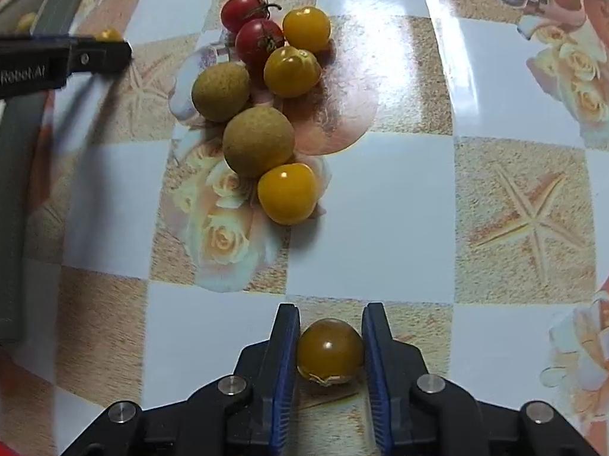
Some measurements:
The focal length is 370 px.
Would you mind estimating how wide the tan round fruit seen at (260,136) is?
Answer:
Roughly 2.7 centimeters.
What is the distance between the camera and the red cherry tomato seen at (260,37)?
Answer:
Roughly 14.1 centimeters.
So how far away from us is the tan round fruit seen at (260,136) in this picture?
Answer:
Roughly 12.8 centimeters.
